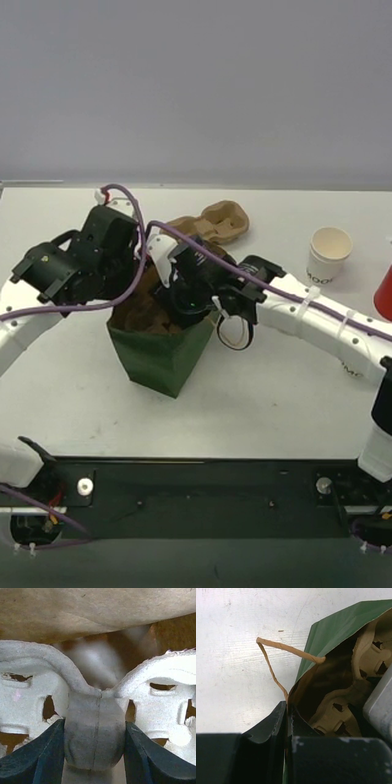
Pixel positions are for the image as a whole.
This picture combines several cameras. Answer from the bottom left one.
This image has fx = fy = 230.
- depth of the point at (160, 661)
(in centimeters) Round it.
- About 11 centimeters
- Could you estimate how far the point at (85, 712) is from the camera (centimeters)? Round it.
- About 12 centimeters
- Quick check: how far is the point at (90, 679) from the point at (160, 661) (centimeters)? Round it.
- About 8 centimeters
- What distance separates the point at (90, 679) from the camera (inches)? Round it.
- About 7 inches
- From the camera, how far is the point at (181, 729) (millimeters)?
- About 165 millimeters
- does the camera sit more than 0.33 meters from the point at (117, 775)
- No
